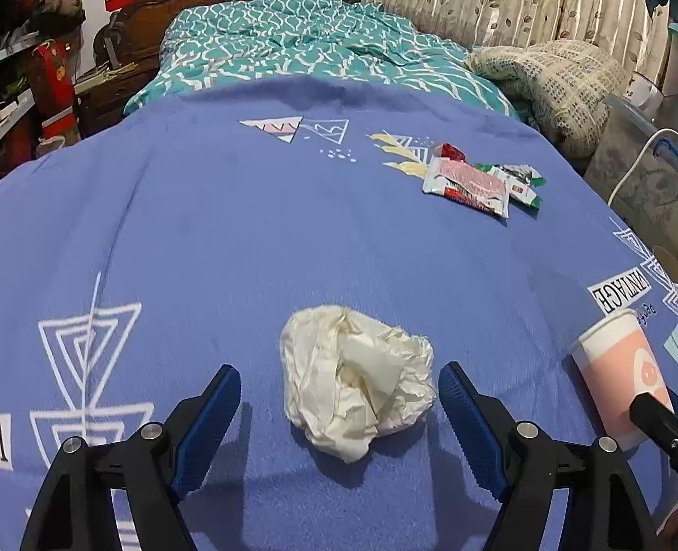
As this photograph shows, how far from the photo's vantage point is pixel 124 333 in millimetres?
141

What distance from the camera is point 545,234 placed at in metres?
0.25

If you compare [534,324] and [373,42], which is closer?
[534,324]

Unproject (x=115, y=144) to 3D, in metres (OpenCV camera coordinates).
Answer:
(-0.297, -0.179, 0.301)

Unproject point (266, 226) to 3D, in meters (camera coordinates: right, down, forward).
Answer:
(-0.051, -0.035, 0.211)

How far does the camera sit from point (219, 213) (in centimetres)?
21.6

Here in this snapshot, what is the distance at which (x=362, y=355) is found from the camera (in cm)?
10.2

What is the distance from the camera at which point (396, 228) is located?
0.23 m

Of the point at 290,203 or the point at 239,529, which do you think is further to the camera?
the point at 290,203

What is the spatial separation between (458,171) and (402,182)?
6.1cm

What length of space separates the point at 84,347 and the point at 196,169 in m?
0.19

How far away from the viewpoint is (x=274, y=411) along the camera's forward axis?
0.424ft

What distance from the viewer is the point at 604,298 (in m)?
0.21

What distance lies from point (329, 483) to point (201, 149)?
12.63 inches

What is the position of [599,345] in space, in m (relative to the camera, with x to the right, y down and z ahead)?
(0.157, 0.040, 0.132)

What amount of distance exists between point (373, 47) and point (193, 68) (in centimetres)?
64.1

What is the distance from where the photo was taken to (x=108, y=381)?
0.398ft

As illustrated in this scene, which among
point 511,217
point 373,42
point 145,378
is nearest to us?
point 145,378

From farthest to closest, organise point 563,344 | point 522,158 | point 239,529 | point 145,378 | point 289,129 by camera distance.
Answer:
point 522,158, point 289,129, point 563,344, point 145,378, point 239,529

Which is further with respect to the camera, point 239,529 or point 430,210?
point 430,210

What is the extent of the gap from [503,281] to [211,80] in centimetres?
53.6

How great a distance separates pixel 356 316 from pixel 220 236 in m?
0.13

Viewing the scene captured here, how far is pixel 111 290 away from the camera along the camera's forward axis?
15.8 cm
